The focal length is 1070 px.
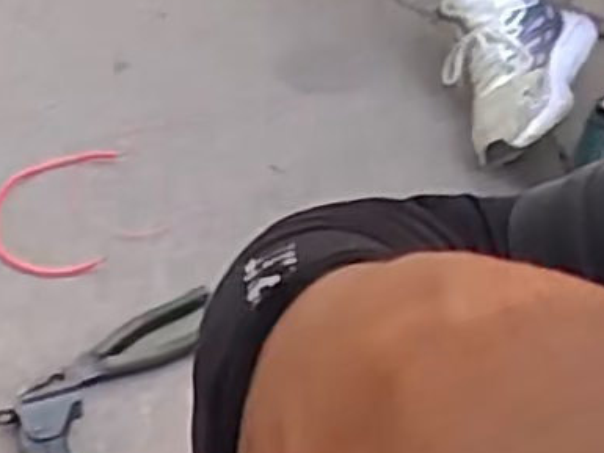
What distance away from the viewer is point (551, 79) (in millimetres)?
1117

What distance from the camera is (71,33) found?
123.3 centimetres

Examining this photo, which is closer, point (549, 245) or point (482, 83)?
point (549, 245)

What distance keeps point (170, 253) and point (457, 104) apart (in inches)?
14.33

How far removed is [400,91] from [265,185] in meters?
0.198

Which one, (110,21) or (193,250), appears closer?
(193,250)

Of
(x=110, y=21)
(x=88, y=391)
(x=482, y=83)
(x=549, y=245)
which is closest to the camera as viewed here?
(x=549, y=245)

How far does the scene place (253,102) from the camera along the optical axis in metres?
1.180

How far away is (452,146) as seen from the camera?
1.153 meters

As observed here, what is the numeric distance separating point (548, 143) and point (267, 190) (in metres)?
0.287

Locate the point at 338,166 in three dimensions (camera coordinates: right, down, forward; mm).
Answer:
(37, -63, 1128)

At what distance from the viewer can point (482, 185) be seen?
1133mm

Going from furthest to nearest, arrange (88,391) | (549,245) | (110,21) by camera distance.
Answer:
(110,21) → (88,391) → (549,245)

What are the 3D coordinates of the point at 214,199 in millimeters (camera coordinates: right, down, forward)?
(-90, -27, 1083)

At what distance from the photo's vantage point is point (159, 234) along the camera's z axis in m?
1.036

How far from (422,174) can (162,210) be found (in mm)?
278

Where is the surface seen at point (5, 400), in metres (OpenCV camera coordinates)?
(-0.249, 0.146, 0.886)

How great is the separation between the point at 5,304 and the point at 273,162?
1.056ft

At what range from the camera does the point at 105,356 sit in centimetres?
91.5

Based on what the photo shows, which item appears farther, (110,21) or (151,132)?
(110,21)

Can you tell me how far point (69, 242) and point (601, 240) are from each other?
790 mm

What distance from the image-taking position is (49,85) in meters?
1.183

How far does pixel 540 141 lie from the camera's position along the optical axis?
108.9 centimetres
